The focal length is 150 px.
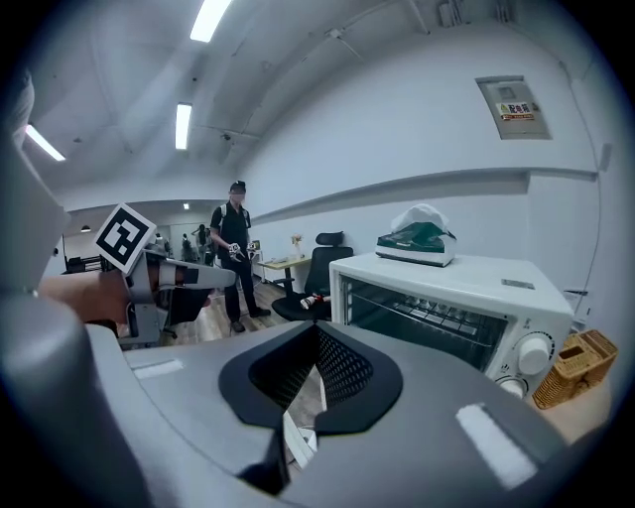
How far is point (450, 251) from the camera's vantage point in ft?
0.744

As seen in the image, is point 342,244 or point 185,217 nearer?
point 342,244

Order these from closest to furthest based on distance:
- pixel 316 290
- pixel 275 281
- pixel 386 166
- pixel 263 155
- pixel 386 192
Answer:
1. pixel 386 166
2. pixel 386 192
3. pixel 275 281
4. pixel 316 290
5. pixel 263 155

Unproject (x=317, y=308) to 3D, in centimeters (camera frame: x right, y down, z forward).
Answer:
(-0.2, 49.1, 118.4)

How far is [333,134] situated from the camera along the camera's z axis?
1.353 metres

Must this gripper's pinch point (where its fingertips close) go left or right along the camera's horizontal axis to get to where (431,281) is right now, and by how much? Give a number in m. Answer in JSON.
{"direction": "right", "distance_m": 0.163}

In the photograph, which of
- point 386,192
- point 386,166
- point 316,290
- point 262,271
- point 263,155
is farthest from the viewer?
point 262,271

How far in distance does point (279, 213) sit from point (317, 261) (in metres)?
1.257

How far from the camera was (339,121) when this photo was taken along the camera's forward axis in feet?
4.177

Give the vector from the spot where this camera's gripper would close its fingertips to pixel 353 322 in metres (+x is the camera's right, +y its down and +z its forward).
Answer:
(0.104, 0.149, 0.270)

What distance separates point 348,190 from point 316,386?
1646 millimetres

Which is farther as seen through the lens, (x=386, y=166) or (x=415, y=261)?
(x=386, y=166)

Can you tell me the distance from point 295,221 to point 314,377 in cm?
188.5

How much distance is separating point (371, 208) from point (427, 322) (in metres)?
1.173

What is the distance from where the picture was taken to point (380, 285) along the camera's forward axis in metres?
0.244

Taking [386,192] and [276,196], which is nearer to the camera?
[386,192]

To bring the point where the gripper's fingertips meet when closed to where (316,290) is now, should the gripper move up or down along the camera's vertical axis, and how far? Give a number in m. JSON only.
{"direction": "down", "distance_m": 0.387}

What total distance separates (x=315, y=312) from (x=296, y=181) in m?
1.599

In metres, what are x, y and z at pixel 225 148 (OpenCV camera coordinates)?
(-2.103, -2.286, 2.705)

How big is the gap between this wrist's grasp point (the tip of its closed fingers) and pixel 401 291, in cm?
16.8

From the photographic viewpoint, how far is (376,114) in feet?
3.306

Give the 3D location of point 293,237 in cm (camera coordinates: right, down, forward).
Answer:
(-30.5, -13.6, 180.3)

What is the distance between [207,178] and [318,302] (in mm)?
4063

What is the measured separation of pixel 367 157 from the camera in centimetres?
115.9

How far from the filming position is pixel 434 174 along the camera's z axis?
0.836 meters

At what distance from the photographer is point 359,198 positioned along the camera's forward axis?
55.85 inches

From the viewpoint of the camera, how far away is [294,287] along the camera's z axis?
2258mm
